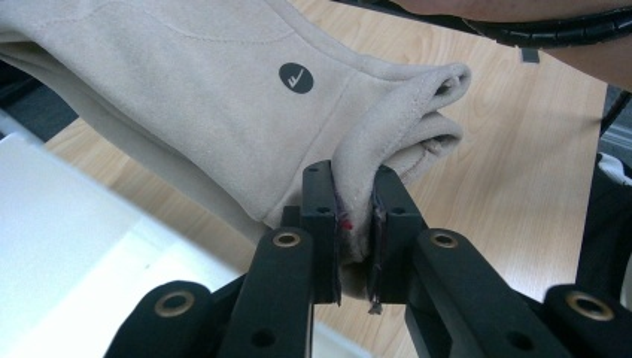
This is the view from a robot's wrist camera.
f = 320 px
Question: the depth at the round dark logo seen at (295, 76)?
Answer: In camera coordinates, the round dark logo seen at (295, 76) has a depth of 0.166 meters.

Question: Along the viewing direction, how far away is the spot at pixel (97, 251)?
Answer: The picture puts the spot at pixel (97, 251) at a depth of 0.327 meters.

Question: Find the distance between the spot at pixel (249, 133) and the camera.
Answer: From the lens, the spot at pixel (249, 133) is about 0.131 meters away.

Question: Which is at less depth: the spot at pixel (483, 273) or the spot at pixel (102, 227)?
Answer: Looking at the spot at pixel (483, 273) and the spot at pixel (102, 227), what sits nearer the lens is the spot at pixel (483, 273).

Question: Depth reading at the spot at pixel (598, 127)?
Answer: From the viewpoint of this photo, the spot at pixel (598, 127) is 0.373 meters away.

